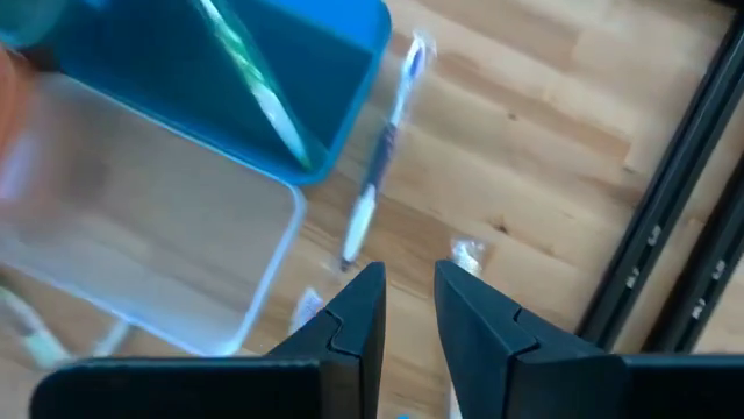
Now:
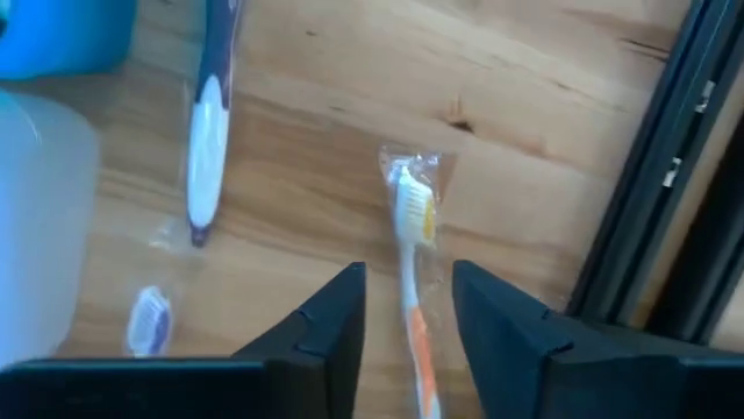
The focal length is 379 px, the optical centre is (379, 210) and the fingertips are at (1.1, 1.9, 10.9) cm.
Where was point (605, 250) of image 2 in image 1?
[588, 322]
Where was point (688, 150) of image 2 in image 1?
[643, 266]
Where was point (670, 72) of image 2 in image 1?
[636, 217]
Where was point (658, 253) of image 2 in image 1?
[624, 331]
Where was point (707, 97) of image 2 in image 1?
[656, 235]
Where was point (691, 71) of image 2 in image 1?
[646, 218]
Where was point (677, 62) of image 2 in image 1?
[639, 211]
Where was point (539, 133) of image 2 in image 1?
[550, 240]
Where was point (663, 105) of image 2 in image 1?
[631, 235]
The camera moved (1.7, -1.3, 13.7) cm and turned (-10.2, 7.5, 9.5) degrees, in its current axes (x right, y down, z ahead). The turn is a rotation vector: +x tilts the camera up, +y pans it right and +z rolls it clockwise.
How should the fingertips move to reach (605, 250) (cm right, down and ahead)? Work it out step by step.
Match in image 1: (588, 322)
Lens distortion: small
With the camera's turn undone = (588, 322) rotated by (10.2, -7.5, -9.5) degrees = (532, 219)
Disparity in x = 532 - 605 = -73 px
Pixels from centre = 532 - 379 = 153 px
Depth = (focal length · move right - pixels from centre · move ahead) / disparity = (379 · 1.7 - 153 · 13.7) / (-73) = (644.3 - 2096.1) / (-73) = -1451.8 / (-73) = 19.9 cm
Right of the camera = (x - centre x) · depth / focal length = (605 - 379) · 19.9 / 379 = 11.9 cm
Down from the camera = (y - centre y) · depth / focal length = (250 - 210) · 19.9 / 379 = 2.1 cm
From the fingertips = (right, down, depth) - fingertips = (11.9, 2.1, 19.9) - (1.1, 1.9, 10.9) = (10.8, 0.2, 9.0) cm
Would closing now pinch that exact spot? no
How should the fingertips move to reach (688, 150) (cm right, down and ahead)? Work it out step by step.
Match in image 1: (643, 266)
Lens distortion: small
With the camera's turn undone = (643, 266) rotated by (10.2, -7.5, -9.5) degrees = (575, 160)
Disparity in x = 575 - 688 = -113 px
Pixels from centre = 575 - 379 = 196 px
Depth = (focal length · move right - pixels from centre · move ahead) / disparity = (379 · 1.7 - 196 · 13.7) / (-113) = (644.3 - 2685.2) / (-113) = -2040.9 / (-113) = 18.1 cm
Right of the camera ≈ 15.0 cm
Down from the camera ≈ -2.9 cm
From the fingertips = (right, down, depth) - fingertips = (15.0, -2.9, 18.1) - (1.1, 1.9, 10.9) = (13.9, -4.8, 7.2) cm
Would closing now pinch that exact spot? no
